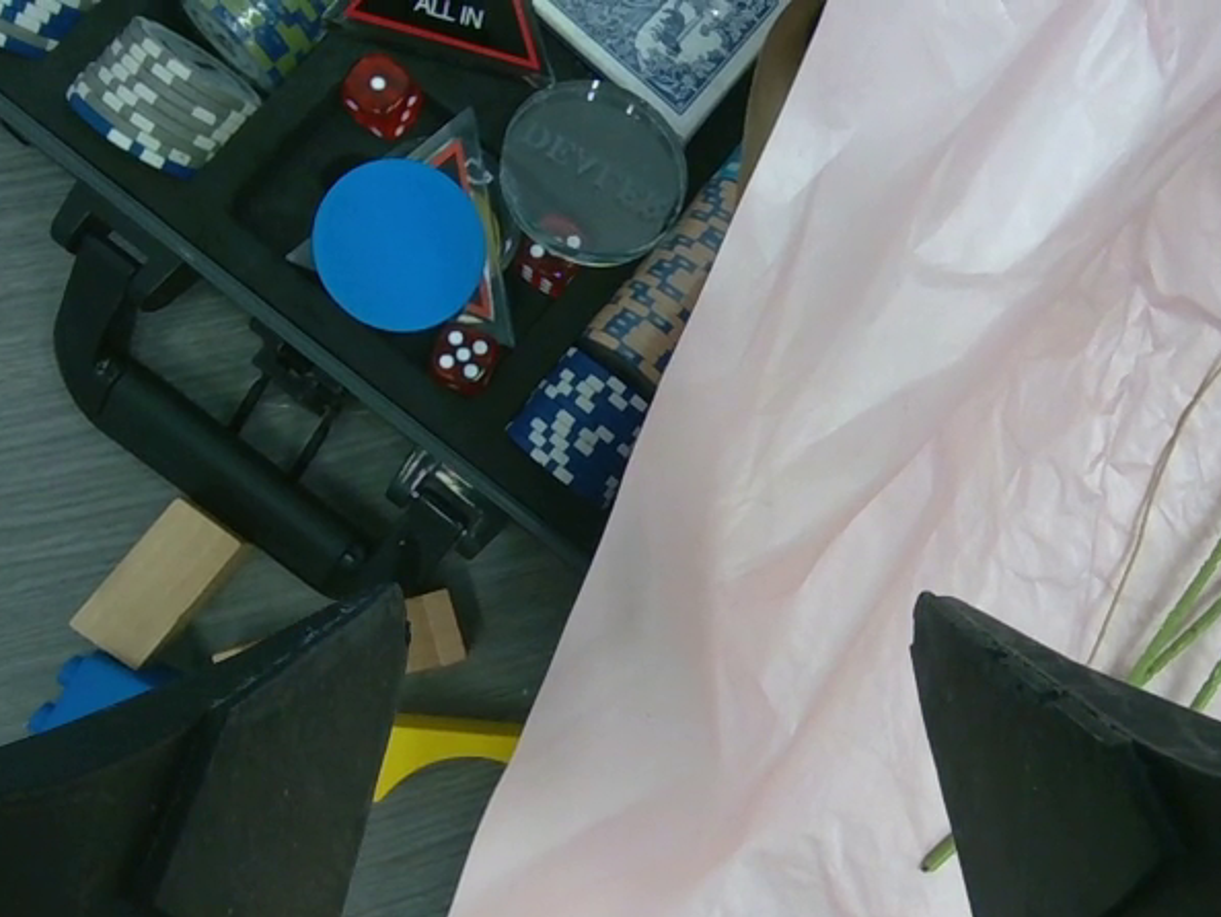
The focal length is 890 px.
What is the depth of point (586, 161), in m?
0.271
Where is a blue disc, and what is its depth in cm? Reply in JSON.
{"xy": [397, 241], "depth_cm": 26.0}
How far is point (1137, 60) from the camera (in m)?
0.218
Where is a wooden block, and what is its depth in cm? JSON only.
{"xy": [183, 556], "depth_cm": 27.6}
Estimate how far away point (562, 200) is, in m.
0.269
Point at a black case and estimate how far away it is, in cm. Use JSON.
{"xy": [161, 231], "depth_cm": 25.4}
